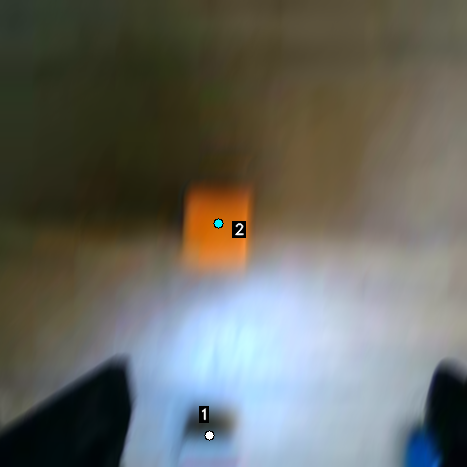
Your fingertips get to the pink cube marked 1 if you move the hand 0.037 m left, 0.107 m down and 0.068 m forward.
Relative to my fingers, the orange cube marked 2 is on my left.
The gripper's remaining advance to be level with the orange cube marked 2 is 0.087 m.
